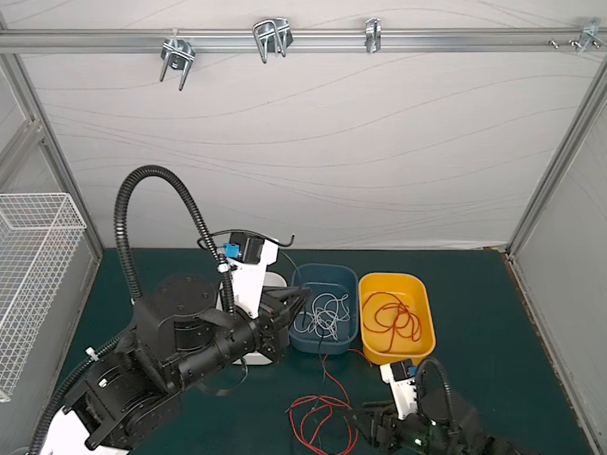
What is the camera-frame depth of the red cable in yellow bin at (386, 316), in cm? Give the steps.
Opposite edges: (370, 294), (401, 337)
Physical span ≈ 13.8 cm
Span in pixels = √((401 - 370)² + (337 - 294)²) = 53 px
Focal length ≈ 440 px
Depth = focal length · physical span / span in pixels = 440 · 13.8 / 53 = 114.6 cm
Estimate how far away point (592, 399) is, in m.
0.98
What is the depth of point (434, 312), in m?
1.02
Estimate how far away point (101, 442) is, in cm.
38.7
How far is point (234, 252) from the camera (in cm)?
46.3
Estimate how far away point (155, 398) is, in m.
0.41
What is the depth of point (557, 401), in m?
0.96
